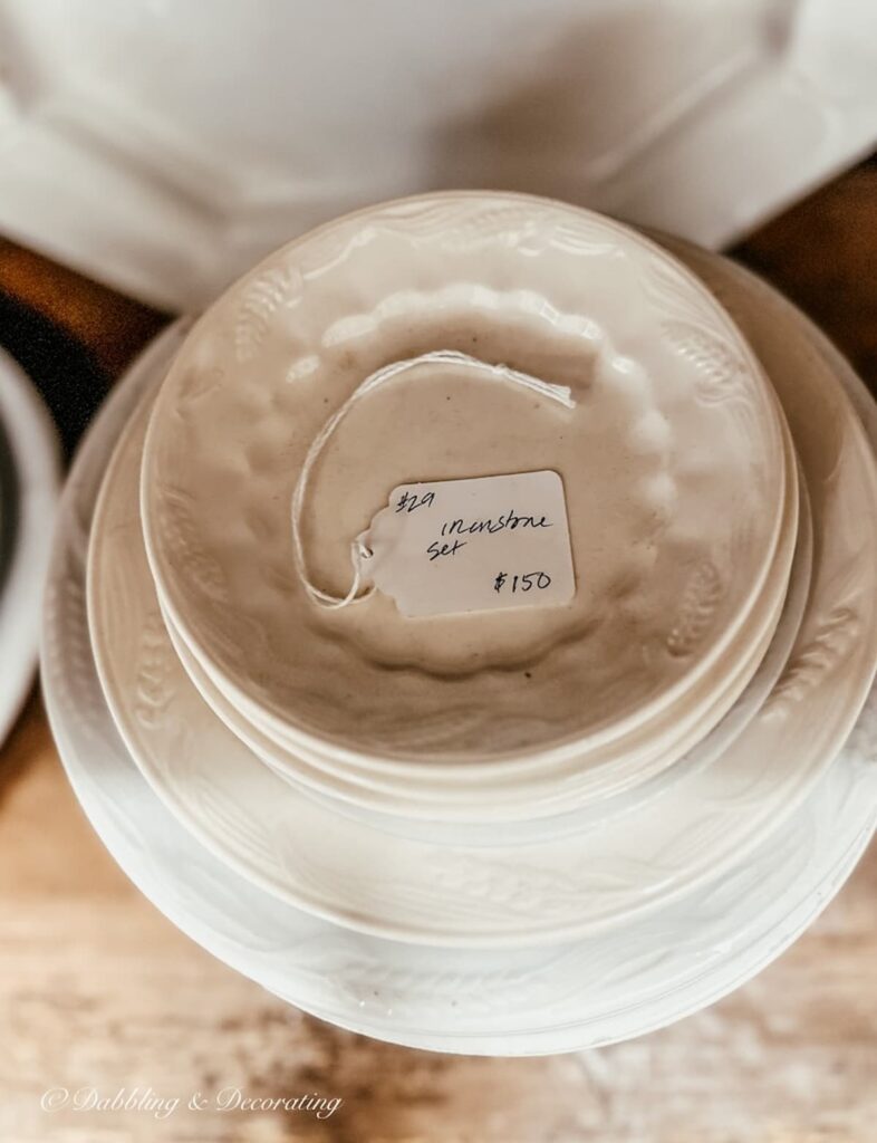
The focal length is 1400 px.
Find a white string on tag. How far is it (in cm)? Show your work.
Location: (336, 421)
Endpoints: (295, 558), (480, 362)
Size in pixels = sqrt((480 - 295)^2 + (558 - 362)^2) = 270 px
Physical size ≈ 6.5 cm
Depth = focal length * physical size / size in pixels = 1400 * 6.5 / 270 = 33.7 cm
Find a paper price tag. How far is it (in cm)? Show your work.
Location: (472, 544)
Endpoints: (367, 558), (568, 537)
Size in pixels = sqrt((568 - 367)^2 + (558 - 537)^2) = 202 px
Physical size ≈ 4.6 cm
Depth = focal length * physical size / size in pixels = 1400 * 4.6 / 202 = 31.9 cm
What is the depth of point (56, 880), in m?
0.367
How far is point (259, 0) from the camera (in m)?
0.368
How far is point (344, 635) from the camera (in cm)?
31.4
